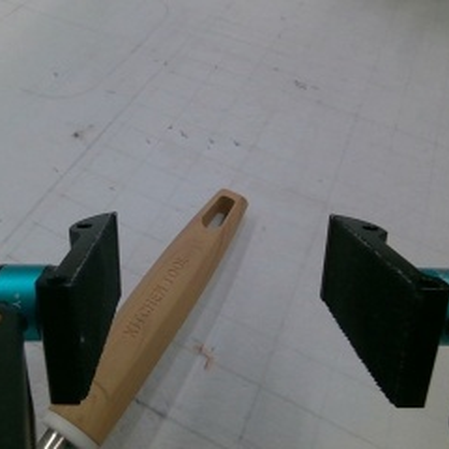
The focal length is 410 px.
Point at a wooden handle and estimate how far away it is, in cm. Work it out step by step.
Pixel: (154, 311)
Edge pixels: (128, 300), (175, 332)
Apparent size = sqrt((175 - 128)^2 + (332 - 300)^2) = 57 px
Physical size ≈ 2.0 cm
Depth = focal length * physical size / apparent size = 410 * 2.0 / 57 = 14.4 cm
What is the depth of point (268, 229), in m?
0.194
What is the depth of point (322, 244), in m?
0.191
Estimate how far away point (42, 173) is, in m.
0.205
